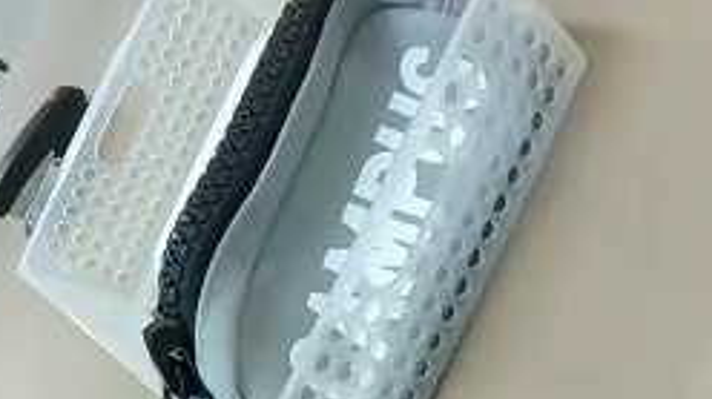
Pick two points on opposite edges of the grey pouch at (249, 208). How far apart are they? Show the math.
True size ≈ 5.9 cm
Endpoints: (196, 183), (331, 246)
Size in the image = √((331 - 196)² + (246 - 183)²) = 149 px
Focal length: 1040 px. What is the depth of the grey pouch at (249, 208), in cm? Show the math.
Distance = focal length × true size / size in the image = 1040 × 5.9 / 149 = 41.2 cm
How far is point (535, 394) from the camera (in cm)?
36.6
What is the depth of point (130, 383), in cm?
59.8
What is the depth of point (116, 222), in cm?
61.1
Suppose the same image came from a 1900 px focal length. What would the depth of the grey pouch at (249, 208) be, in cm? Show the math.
Distance = focal length × true size / size in the image = 1900 × 5.9 / 149 = 75.2 cm
